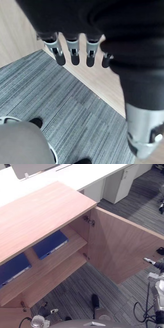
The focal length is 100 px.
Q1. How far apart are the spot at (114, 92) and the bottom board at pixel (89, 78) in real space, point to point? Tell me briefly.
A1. The distance from the spot at (114, 92) to the bottom board at pixel (89, 78) is 0.194 m.

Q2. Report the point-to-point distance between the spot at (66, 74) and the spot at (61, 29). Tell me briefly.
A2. The spot at (66, 74) and the spot at (61, 29) sit about 0.591 m from each other.

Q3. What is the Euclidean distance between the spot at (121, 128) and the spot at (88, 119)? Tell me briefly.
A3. The distance separating the spot at (121, 128) and the spot at (88, 119) is roughly 0.245 m.

